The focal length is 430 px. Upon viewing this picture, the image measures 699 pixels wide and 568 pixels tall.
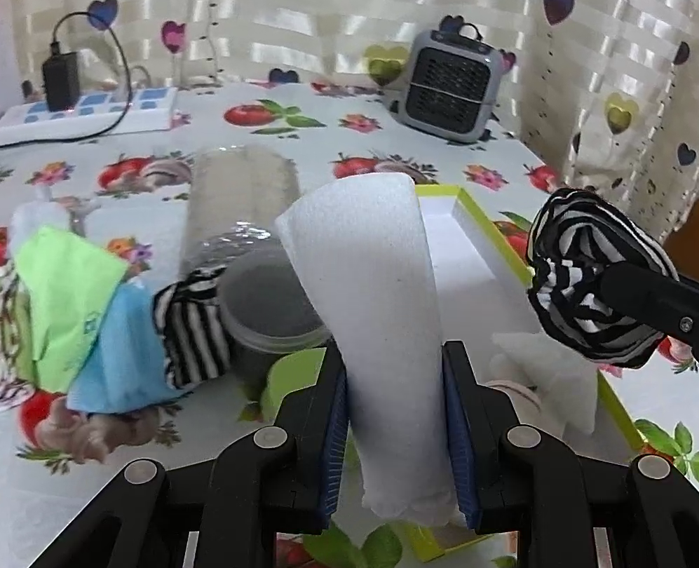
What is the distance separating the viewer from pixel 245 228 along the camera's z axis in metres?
0.258

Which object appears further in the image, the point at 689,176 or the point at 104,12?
the point at 689,176

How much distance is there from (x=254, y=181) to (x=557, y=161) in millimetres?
553

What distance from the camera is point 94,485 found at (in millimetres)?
192

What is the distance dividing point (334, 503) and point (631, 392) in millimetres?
301

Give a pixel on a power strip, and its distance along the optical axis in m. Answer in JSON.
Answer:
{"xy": [92, 114], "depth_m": 0.420}

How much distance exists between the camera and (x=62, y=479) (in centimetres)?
18.8

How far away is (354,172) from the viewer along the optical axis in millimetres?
439

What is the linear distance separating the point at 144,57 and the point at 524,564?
0.657m

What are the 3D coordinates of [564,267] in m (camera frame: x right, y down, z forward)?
(0.083, -0.005, 0.153)

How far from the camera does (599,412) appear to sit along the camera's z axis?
241mm

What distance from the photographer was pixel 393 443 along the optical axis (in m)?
0.109

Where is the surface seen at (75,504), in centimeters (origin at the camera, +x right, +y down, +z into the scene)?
(-15.4, 12.5, 18.1)

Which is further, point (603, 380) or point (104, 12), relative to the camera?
point (104, 12)

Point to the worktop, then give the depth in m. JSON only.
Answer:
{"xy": [64, 475], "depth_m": 0.190}

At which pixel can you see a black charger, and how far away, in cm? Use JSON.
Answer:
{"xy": [62, 80], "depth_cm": 39.2}

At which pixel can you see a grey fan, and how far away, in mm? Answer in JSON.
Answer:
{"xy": [451, 84], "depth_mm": 475}

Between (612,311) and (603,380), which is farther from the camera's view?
(603,380)

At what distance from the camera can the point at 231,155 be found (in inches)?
12.19

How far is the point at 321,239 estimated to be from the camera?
0.401 ft

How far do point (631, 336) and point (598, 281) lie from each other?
0.025 m
